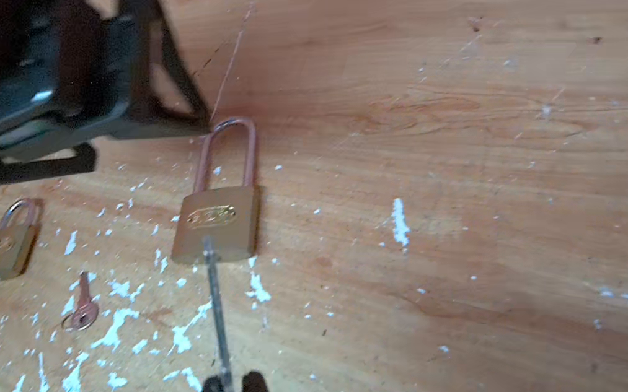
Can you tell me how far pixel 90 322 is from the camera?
0.27m

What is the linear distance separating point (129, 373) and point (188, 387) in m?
0.04

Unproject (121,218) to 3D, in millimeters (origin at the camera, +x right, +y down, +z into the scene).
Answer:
(-157, 17, 317)

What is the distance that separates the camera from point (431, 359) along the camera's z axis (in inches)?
8.57

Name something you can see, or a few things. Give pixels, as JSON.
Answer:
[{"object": "key", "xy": [216, 308]}]

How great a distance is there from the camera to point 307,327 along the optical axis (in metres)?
0.24

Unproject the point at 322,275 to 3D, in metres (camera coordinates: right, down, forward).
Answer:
(0.002, 0.042, 0.251)

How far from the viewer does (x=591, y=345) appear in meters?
0.21

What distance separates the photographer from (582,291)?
0.715 feet

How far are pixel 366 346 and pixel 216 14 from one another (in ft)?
1.17

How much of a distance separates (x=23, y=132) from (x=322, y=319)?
17.2 centimetres

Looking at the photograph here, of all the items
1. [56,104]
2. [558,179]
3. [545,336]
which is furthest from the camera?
[558,179]

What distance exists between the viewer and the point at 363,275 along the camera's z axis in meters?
0.25

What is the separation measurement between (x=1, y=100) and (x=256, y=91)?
0.766 ft

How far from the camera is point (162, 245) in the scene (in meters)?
0.29

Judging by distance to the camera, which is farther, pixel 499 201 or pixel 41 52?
pixel 499 201

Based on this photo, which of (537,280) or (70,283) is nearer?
(537,280)

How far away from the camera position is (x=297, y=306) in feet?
0.81
